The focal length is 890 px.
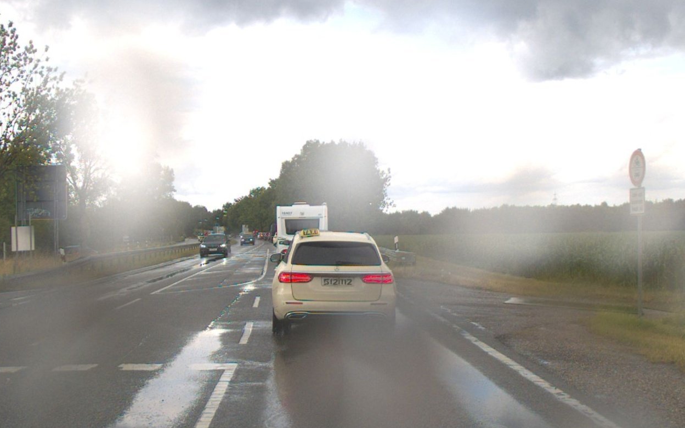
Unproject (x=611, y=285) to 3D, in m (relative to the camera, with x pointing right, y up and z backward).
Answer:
(8.85, -2.24, -29.56)

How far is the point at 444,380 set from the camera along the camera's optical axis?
30.5ft

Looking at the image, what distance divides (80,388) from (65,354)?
9.25 feet

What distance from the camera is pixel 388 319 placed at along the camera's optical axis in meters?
12.3

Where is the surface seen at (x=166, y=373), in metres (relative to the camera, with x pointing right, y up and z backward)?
(-1.93, -1.67, -9.61)

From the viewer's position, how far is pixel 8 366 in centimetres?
1012

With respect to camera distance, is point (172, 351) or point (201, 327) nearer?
point (172, 351)

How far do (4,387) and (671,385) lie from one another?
693 cm

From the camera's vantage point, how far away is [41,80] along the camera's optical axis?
4325cm

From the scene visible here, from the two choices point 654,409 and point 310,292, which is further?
point 310,292

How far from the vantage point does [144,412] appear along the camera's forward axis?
24.7ft

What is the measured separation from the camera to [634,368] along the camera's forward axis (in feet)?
35.0

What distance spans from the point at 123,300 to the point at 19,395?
1235cm

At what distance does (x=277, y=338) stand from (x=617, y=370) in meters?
4.68

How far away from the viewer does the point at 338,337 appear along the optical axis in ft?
40.4

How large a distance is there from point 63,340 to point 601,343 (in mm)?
7834

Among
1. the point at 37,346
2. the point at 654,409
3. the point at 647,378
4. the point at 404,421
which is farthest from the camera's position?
the point at 37,346

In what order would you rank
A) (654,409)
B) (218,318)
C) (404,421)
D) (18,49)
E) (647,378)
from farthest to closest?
(18,49), (218,318), (647,378), (654,409), (404,421)

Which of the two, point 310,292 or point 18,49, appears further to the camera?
point 18,49

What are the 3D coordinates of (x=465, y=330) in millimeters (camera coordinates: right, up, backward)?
(1849, -1676, -13409)

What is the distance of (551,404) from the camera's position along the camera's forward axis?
25.9ft

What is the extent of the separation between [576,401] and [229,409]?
10.1ft

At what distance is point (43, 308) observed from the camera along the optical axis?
62.2 ft
